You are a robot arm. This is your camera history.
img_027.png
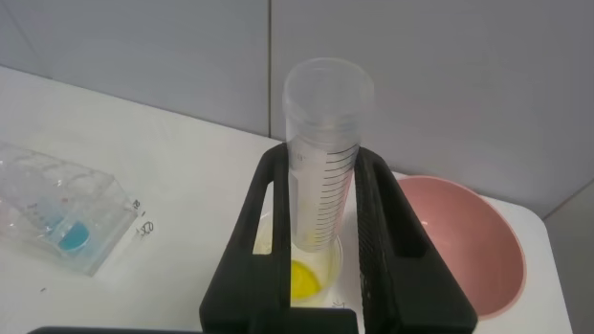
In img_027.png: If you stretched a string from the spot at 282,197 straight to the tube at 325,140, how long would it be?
2.6 centimeters
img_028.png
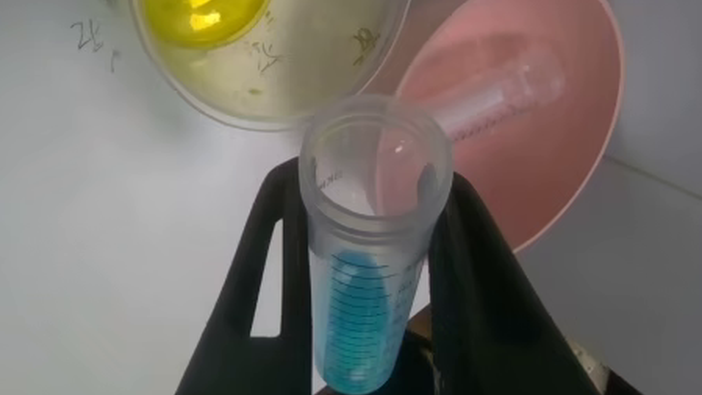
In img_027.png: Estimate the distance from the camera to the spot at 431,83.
33.5 centimeters
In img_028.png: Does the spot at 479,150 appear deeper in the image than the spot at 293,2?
Yes
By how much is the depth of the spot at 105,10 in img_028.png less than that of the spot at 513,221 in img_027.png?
19.7 centimeters
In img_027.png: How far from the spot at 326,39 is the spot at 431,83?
12.3 centimeters
